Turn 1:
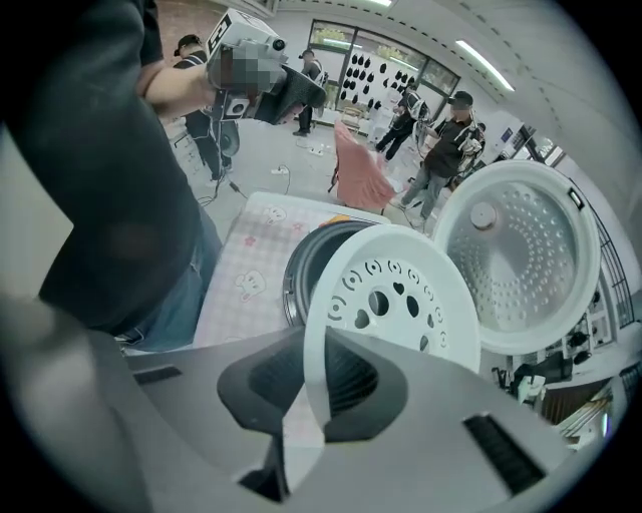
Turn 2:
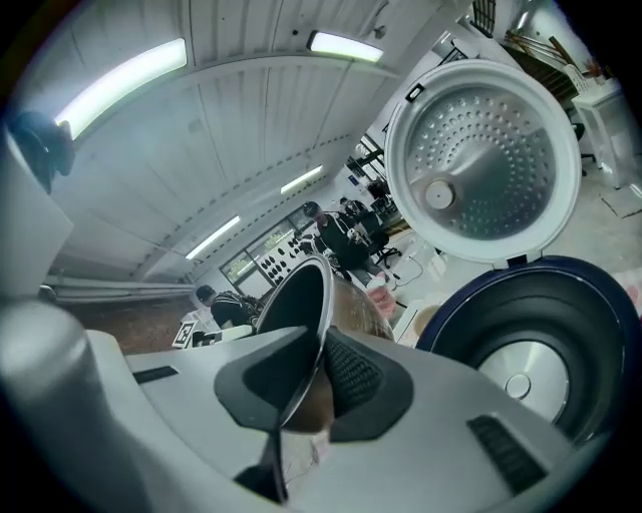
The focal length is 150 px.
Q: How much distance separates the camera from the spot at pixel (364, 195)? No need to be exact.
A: 550 cm
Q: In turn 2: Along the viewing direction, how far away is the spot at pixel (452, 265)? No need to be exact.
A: 144 cm
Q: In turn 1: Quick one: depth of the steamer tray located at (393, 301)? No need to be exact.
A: 14 cm
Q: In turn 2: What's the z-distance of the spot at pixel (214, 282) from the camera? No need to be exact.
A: 372 cm
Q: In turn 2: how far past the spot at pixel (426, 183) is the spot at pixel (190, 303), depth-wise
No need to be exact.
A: 297 cm
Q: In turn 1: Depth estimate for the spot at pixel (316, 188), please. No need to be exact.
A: 187 cm
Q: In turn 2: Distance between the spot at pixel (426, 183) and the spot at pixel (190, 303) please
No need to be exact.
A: 488 cm
